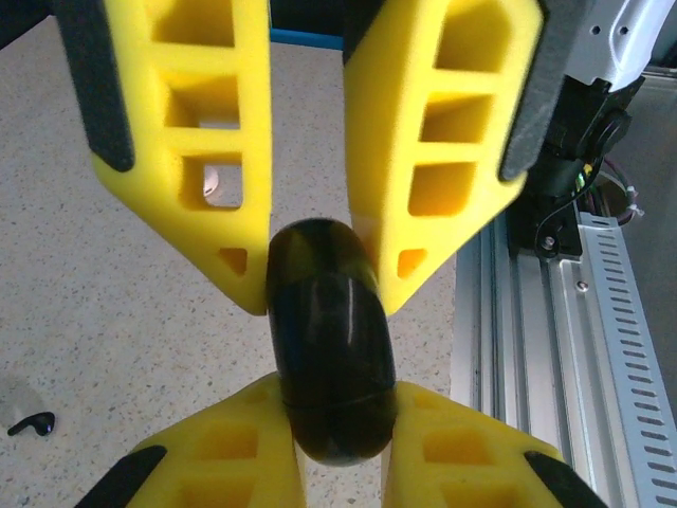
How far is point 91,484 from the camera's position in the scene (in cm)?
28.3

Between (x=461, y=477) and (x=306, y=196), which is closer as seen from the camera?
(x=461, y=477)

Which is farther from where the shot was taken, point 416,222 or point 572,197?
point 572,197

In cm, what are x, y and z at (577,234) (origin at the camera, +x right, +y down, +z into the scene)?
(24.0, -1.9, 41.1)

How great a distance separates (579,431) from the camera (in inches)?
12.12

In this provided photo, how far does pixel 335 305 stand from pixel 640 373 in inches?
14.97

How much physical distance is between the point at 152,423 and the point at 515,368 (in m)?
0.29

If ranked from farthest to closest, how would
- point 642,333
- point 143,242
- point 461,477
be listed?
1. point 143,242
2. point 642,333
3. point 461,477

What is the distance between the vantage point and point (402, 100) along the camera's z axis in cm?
6.0

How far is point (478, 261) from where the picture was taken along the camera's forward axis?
0.40m

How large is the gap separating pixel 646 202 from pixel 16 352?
646 millimetres

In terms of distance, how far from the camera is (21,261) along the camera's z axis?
39.3 centimetres

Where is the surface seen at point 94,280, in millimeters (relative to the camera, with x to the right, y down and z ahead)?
(-228, 26, 382)

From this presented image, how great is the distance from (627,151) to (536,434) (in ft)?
1.32

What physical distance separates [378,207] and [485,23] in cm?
3.2

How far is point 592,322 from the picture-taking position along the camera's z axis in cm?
36.3

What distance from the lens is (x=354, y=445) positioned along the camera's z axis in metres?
0.07

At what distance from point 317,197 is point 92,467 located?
0.31m

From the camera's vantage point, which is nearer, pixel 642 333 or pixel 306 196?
pixel 642 333

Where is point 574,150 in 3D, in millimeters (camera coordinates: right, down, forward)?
(208, -90, 360)

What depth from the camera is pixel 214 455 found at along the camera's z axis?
0.07 metres

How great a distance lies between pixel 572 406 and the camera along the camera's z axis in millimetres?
319

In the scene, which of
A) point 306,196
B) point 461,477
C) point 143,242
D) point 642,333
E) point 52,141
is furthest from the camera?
point 52,141
